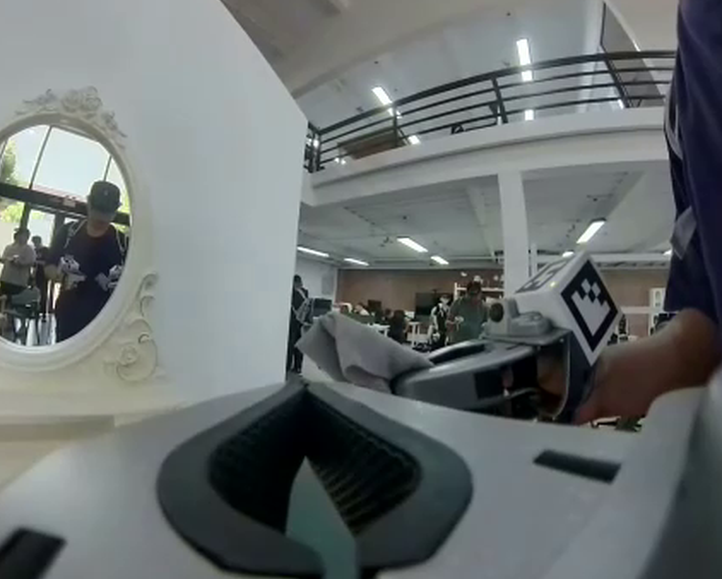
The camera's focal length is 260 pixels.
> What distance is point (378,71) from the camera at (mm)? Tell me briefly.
The camera is separated from point (378,71) by 3845 mm.
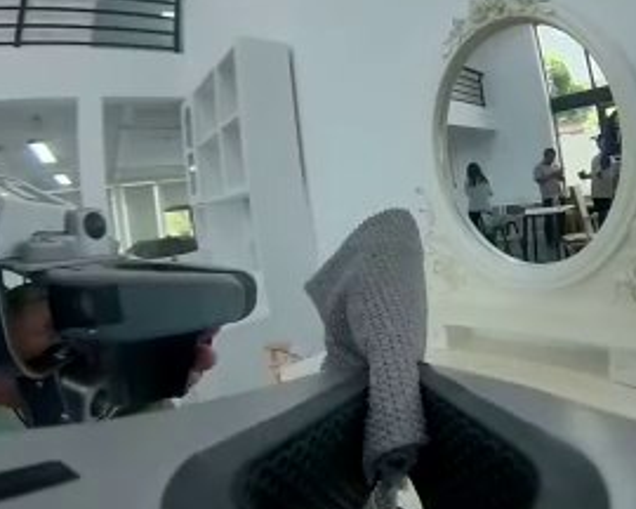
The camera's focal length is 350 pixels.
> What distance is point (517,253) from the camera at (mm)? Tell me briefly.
The camera is separated from point (517,253) by 742 mm.
